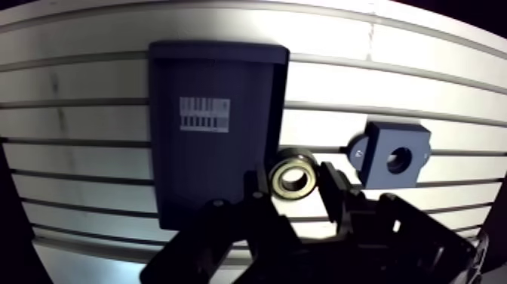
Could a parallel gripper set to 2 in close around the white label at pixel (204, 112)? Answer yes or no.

yes

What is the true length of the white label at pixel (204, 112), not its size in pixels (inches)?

2.0 in

